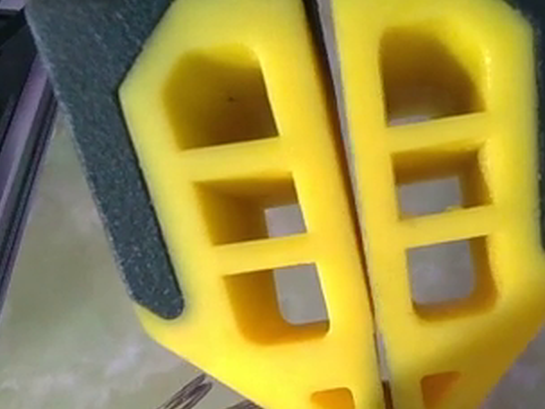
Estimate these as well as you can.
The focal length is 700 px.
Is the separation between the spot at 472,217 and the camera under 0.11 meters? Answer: yes
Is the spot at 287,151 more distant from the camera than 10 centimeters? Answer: no
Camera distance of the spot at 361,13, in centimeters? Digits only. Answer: 7.0
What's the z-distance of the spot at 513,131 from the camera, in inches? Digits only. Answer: 2.8
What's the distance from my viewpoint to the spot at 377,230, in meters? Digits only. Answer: 0.075
